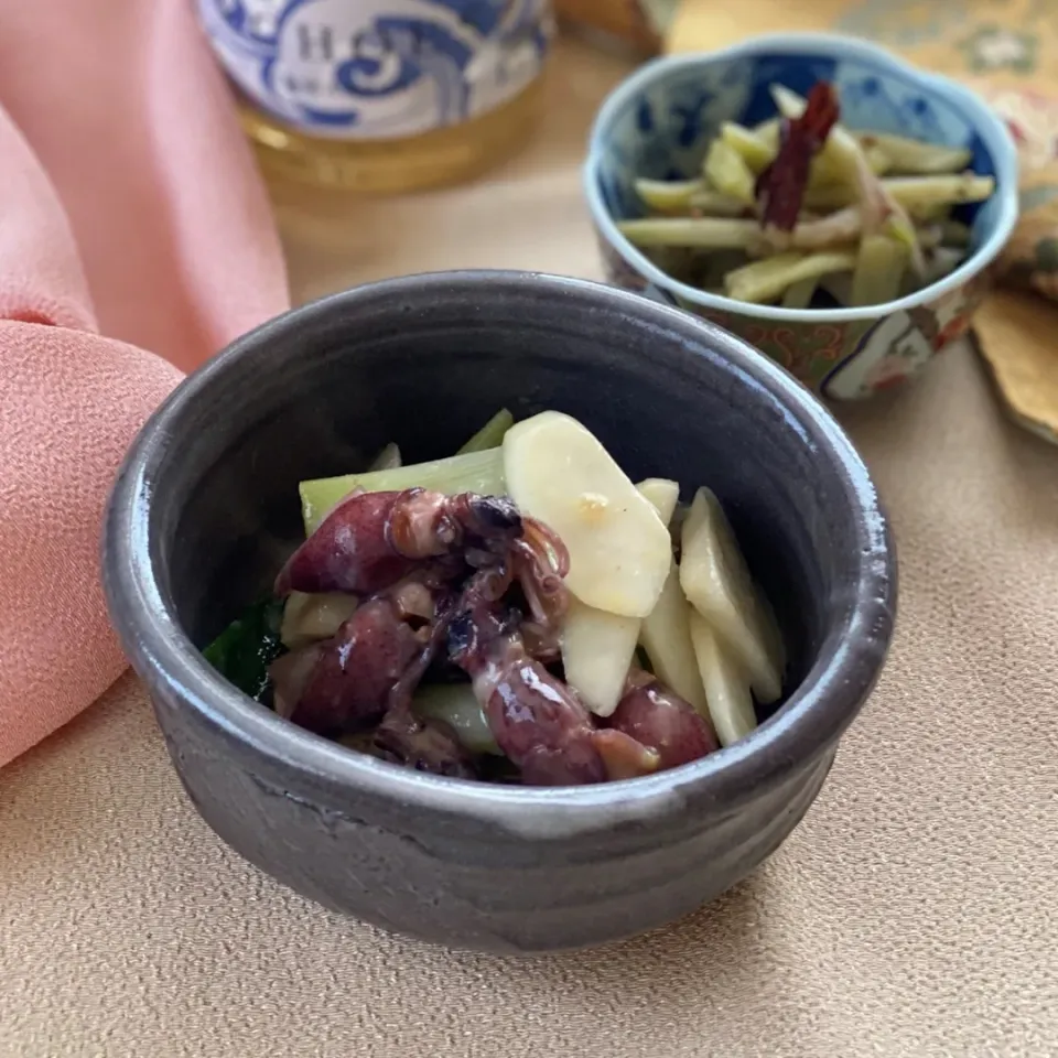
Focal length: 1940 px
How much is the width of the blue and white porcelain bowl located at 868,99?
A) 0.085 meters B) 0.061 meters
A
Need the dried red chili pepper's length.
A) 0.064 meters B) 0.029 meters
B
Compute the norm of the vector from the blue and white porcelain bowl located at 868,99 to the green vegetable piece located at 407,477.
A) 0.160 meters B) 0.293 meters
A
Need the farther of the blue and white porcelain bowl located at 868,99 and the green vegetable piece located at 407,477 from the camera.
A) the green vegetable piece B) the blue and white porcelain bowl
B
